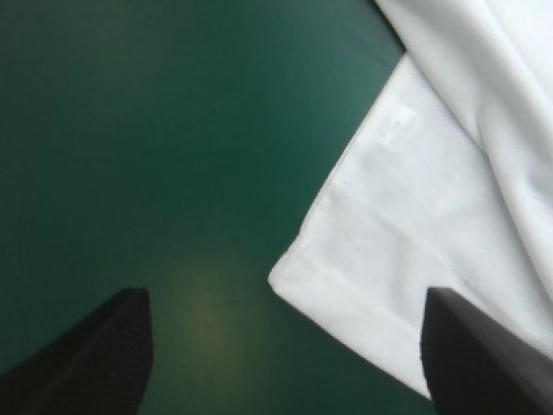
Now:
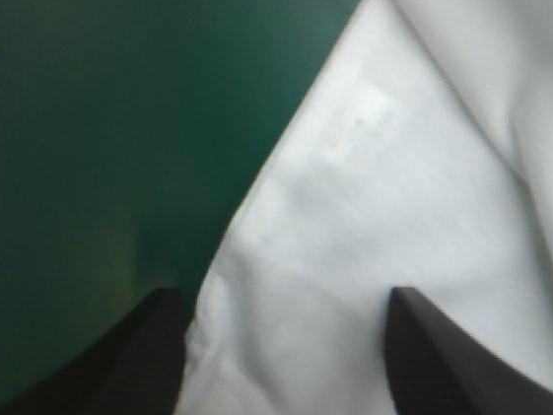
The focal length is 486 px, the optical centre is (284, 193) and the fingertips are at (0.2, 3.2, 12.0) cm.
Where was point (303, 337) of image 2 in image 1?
[365, 240]
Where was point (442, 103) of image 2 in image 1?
[441, 113]
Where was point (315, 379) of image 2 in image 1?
[372, 264]
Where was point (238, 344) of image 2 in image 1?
[326, 243]
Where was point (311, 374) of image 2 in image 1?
[369, 261]
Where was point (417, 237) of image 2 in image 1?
[431, 186]
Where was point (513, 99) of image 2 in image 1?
[477, 110]
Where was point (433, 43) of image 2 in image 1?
[435, 83]
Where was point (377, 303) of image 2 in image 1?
[409, 223]
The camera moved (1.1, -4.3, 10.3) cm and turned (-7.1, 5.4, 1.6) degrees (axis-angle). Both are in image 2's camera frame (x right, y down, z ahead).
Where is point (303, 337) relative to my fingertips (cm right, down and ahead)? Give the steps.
Same point in image 1: (365, 240)
Lens distortion: small
Corrected for the turn = (365, 240) rotated by (7.1, -5.4, -1.6) degrees = (319, 178)
Disparity in y = 178 - 337 = -159 px
Pixels from centre = 178 - 193 = -15 px
Depth = (focal length · move down - pixels from centre · move ahead) / disparity = (486 · (-4.3) - (-15) · 10.3) / (-159) = (-2089.8 - (-154.5)) / (-159) = -1935.3 / (-159) = 12.2 cm
Right of the camera = (x - centre x) · depth / focal length = (303 - 284) · 12.2 / 486 = 0.5 cm
Down from the camera = (y - centre y) · depth / focal length = (337 - 193) · 12.2 / 486 = 3.6 cm
Offset = (right, down, depth) - fingertips = (0.5, 3.6, 12.2) - (0.2, 3.2, 12.0) = (0.3, 0.4, 0.2) cm
Between the fingers? yes
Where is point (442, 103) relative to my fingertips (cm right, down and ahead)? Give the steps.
Same point in image 1: (441, 113)
Lens distortion: small
Corrected for the turn = (441, 113) rotated by (7.1, -5.4, -1.6) degrees = (392, 49)
Disparity in y = 49 - 103 = -54 px
Pixels from centre = 49 - 193 = -144 px
Depth = (focal length · move down - pixels from centre · move ahead) / disparity = (486 · (-4.3) - (-144) · 10.3) / (-54) = (-2089.8 - (-1483.2)) / (-54) = -606.6 / (-54) = 11.2 cm
Right of the camera = (x - centre x) · depth / focal length = (442 - 284) · 11.2 / 486 = 3.6 cm
Down from the camera = (y - centre y) · depth / focal length = (103 - 193) · 11.2 / 486 = -2.1 cm
Offset = (right, down, depth) - fingertips = (3.6, -2.1, 11.2) - (0.2, 3.2, 12.0) = (3.4, -5.3, -0.8) cm
Between the fingers? no
